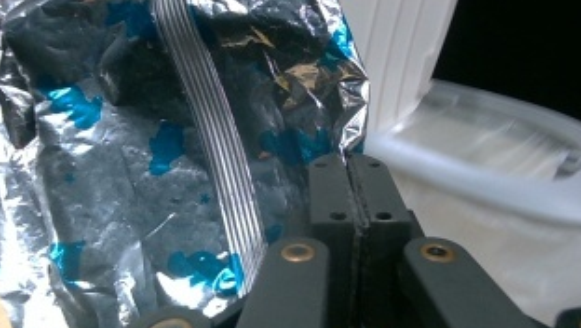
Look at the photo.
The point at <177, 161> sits 13.7 cm from the camera.
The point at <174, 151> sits 13.8 cm from the camera.
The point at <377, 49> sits 26.5 cm from the camera.
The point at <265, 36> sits 14.0 cm from the camera.
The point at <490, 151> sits 32.4 cm from the camera.
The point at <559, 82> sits 106.1 cm from the camera.
